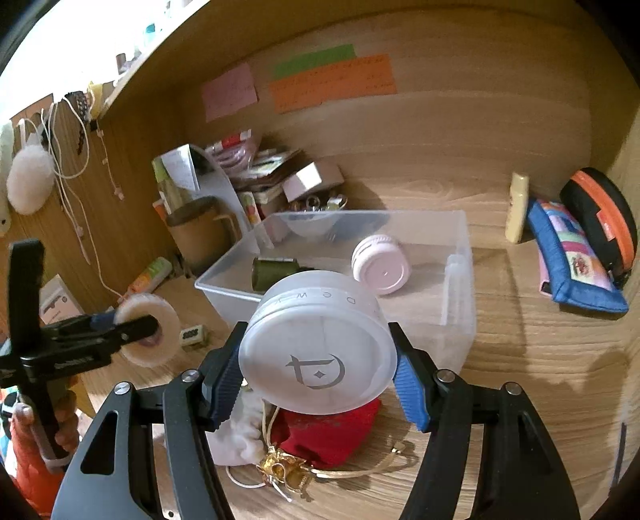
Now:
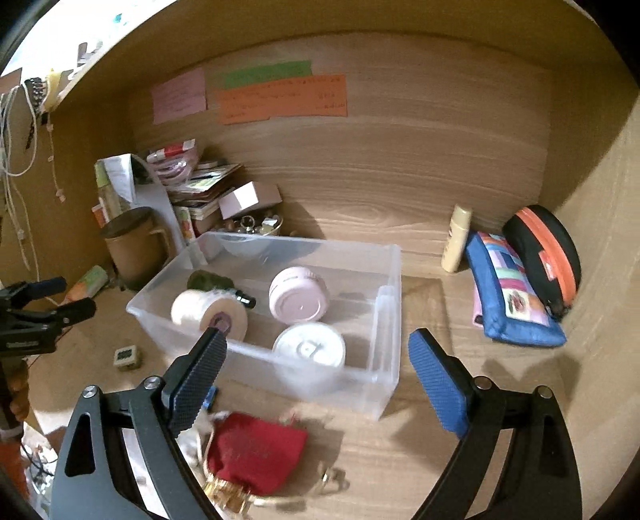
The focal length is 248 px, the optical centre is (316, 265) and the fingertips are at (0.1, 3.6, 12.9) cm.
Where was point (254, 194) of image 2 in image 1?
[317, 175]
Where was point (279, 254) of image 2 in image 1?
[348, 231]
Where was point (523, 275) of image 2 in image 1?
[583, 239]
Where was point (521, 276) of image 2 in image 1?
[582, 239]
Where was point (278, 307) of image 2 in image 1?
[362, 274]
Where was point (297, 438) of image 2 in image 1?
[369, 407]
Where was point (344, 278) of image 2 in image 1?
[414, 251]
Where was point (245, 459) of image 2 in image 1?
[312, 429]
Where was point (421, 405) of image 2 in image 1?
[493, 374]
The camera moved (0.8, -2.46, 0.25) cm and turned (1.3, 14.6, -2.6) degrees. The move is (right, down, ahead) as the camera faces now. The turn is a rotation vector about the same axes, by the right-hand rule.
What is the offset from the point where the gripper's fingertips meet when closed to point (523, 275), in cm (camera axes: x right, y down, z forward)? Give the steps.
In image 1: (583, 239)
Lens distortion: too large to triangulate
Estimated depth ~ 21.9 cm
Right of the camera ~ 24.6 cm
Down from the camera ~ 1.2 cm
From the fingertips = (right, down, depth) - fingertips = (24.6, 1.2, 21.9) - (0.1, 3.6, 12.9) = (24.5, -2.4, 9.0) cm
Would the fingertips close on that exact spot? no
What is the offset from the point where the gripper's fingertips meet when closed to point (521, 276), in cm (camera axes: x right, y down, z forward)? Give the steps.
In image 1: (582, 239)
Lens distortion: too large to triangulate
Estimated depth ~ 21.7 cm
Right of the camera ~ 24.2 cm
Down from the camera ~ 1.2 cm
From the fingertips = (right, down, depth) - fingertips = (24.2, 1.2, 21.7) - (0.1, 3.6, 12.9) = (24.1, -2.4, 8.8) cm
Would the fingertips close on that exact spot? no
